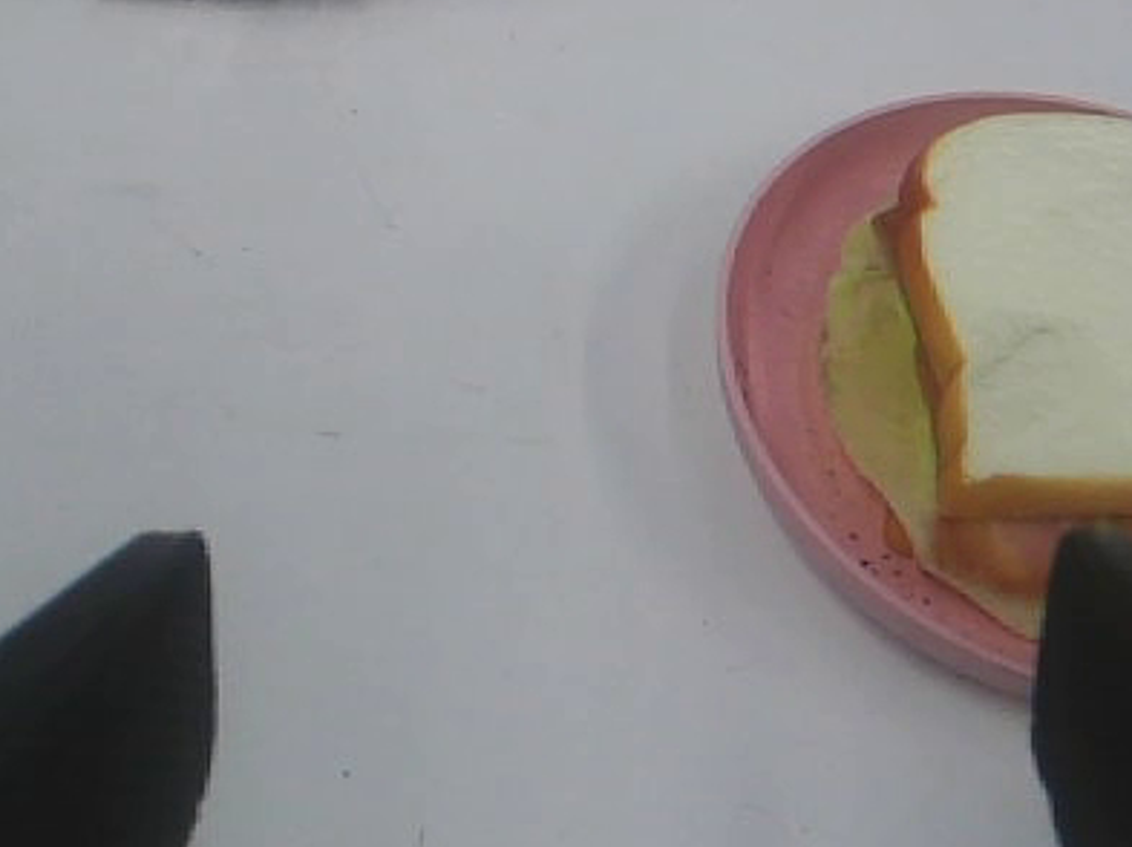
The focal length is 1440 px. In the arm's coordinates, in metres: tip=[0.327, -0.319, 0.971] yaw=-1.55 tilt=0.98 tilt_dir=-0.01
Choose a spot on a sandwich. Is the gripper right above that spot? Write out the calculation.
Sandwich: pixel (1110, 347)
Going straight down, the gripper lands: below the picture
Gap right in the picture ≈ 0.145 m
Gap up in the picture ≈ 0.162 m
Picture right, in the arm's axes = (cos(yaw), sin(yaw)) = (cos(-1.55), sin(-1.55)) = (0.021, -1.000)
Picture up, in the arm's axes = (-sin(yaw), cos(yaw)) = (1.000, 0.021)
Move = gap right × picture right + gap up × picture up = 0.145 × (0.021, -1.000) + 0.162 × (1.000, 0.021) = (0.165, -0.142) m
Goal = tip + move = (0.327, -0.319) + (0.165, -0.142) = (0.492, -0.461) m
Length of the move = √(0.165² + (-0.142)²) = 0.218 m
Lined up (within 0.02 m)? 0.218 ≥ 0.02, so no
